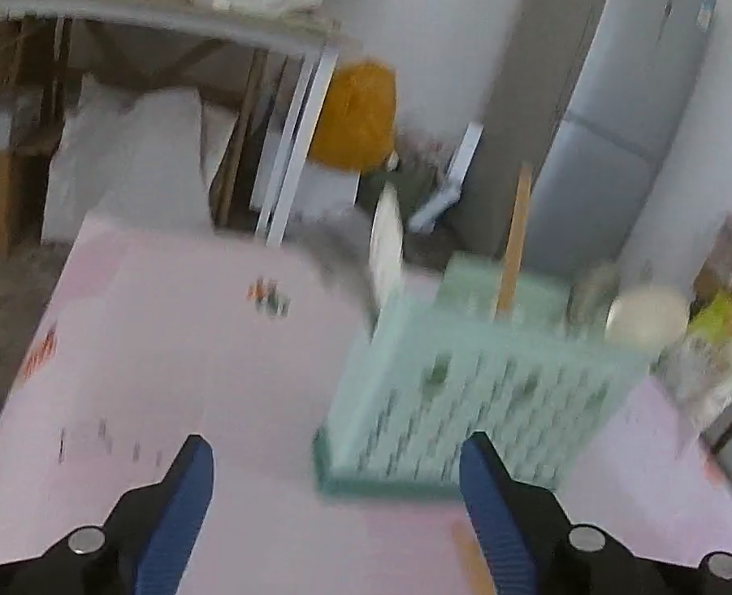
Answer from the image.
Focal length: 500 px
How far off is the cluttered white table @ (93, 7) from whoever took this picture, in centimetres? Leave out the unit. 68.0
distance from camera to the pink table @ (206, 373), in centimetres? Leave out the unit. 33.4
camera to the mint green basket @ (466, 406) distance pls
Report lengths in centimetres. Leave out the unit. 26.1
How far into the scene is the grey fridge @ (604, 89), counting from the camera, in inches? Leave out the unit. 60.5
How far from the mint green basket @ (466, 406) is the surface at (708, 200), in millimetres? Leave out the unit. 1850
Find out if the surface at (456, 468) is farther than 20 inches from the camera nope
